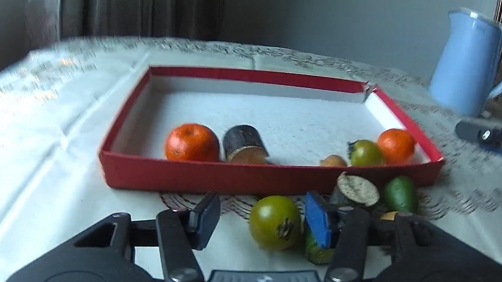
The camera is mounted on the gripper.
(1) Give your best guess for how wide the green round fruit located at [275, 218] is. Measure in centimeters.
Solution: 3.2
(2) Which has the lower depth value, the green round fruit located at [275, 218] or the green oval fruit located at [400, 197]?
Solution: green round fruit
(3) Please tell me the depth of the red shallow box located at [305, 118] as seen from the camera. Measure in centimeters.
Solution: 33.3
